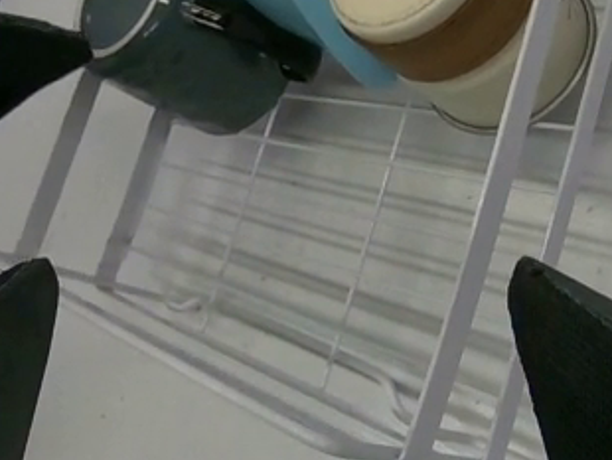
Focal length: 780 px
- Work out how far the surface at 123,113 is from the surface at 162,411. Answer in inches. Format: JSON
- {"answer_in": 8.9}
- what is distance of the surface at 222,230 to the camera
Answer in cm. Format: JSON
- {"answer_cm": 47.5}
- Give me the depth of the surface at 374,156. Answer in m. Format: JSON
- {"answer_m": 0.415}
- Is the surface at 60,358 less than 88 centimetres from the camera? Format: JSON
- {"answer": true}
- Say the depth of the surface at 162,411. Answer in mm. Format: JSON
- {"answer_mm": 467}
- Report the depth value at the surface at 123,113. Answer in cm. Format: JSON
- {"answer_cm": 57.4}
